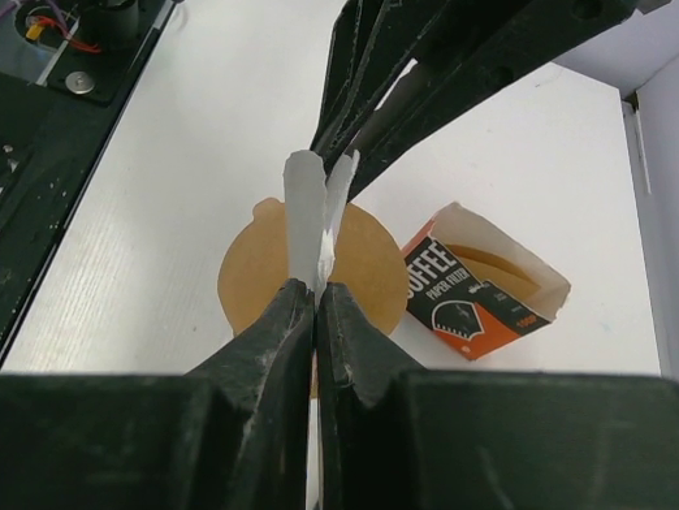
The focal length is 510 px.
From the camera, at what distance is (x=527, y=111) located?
0.759 meters

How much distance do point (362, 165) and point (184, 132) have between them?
17.07 inches

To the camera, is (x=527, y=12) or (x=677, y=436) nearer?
(x=677, y=436)

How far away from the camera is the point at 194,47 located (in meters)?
0.616

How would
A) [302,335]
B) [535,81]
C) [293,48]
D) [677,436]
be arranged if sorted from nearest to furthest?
1. [677,436]
2. [302,335]
3. [293,48]
4. [535,81]

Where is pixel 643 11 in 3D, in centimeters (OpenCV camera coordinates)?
(9.2, -7.4, 15.3)

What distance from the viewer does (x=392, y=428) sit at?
0.037 metres

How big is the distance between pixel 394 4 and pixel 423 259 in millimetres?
343

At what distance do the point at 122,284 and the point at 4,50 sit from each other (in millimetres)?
304

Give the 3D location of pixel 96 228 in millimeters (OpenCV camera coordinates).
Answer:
(-239, -26, 492)

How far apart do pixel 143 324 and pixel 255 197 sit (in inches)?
7.09

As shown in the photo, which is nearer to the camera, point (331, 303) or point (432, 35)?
point (331, 303)

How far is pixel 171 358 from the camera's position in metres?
0.468

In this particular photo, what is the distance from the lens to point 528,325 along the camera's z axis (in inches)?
18.36

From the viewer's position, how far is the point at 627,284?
682 mm

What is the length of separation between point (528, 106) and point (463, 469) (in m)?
0.821

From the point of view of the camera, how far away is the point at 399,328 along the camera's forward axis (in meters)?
0.548

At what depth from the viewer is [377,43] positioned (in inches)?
6.38

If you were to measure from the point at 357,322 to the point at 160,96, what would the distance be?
54.5 cm

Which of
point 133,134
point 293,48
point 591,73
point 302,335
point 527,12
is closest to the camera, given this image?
point 302,335

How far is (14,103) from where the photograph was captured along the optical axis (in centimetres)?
51.2

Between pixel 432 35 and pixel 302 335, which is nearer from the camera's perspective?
pixel 302 335

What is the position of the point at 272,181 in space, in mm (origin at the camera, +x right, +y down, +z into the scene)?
(-76, -84, 575)
